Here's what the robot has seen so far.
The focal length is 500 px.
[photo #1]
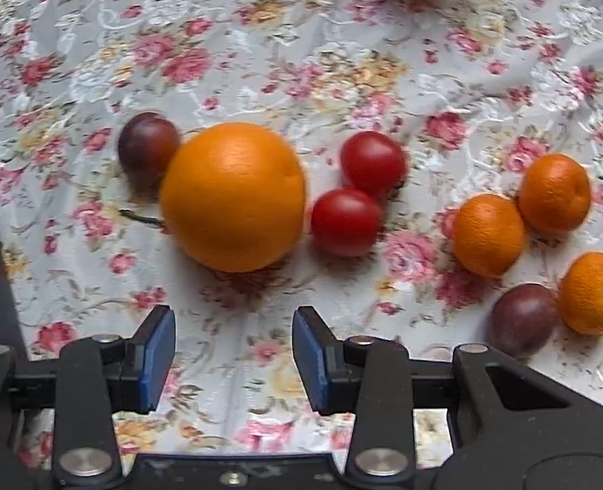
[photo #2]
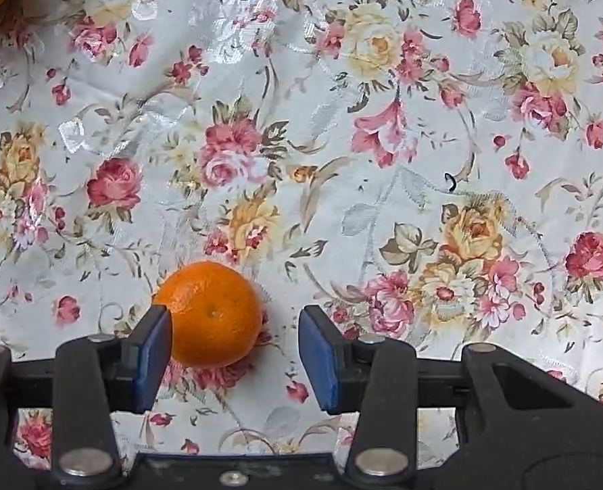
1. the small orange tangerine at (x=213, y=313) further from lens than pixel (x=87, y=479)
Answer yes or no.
Yes
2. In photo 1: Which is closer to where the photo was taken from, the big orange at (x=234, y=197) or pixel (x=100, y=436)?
Pixel (x=100, y=436)
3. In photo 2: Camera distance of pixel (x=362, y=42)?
0.195 metres
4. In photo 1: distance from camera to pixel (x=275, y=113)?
0.276 metres
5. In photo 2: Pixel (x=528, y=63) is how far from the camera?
0.192 metres
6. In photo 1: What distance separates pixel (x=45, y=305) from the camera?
0.245 metres
